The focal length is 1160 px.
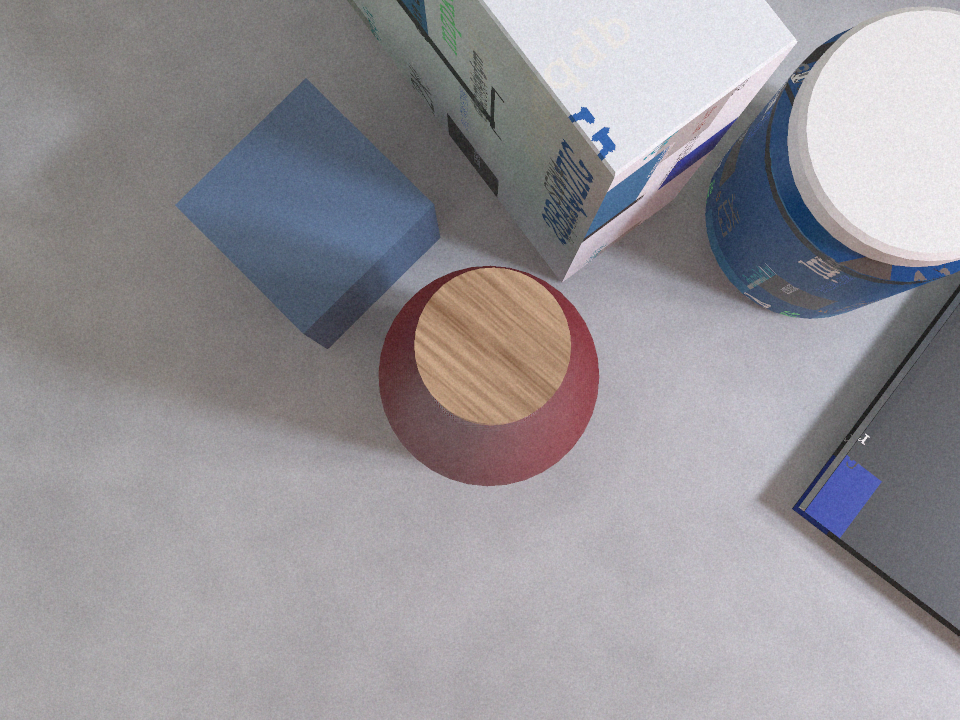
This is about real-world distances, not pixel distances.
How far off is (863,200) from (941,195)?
2.2 cm

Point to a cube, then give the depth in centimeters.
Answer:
(313, 215), 39.4 centimeters

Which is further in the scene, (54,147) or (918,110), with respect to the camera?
(54,147)

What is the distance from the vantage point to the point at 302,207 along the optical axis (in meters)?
0.394

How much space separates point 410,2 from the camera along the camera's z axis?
35.4 centimetres

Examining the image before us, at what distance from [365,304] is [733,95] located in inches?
7.53

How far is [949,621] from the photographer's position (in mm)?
428

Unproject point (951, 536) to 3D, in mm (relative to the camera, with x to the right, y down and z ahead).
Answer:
(175, 66, 430)

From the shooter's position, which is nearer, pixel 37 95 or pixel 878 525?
pixel 878 525

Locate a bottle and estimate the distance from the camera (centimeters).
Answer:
(488, 376), 22.1 centimeters

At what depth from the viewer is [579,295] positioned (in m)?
0.455

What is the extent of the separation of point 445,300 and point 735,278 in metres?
0.243

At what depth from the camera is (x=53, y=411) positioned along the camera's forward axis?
451 millimetres

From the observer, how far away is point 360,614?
44.5 centimetres

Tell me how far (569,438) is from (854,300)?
0.462 ft

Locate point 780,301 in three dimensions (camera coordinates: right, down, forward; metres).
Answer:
(0.111, -0.022, 0.427)

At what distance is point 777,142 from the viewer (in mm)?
348

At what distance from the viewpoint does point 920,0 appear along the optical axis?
1.521 feet
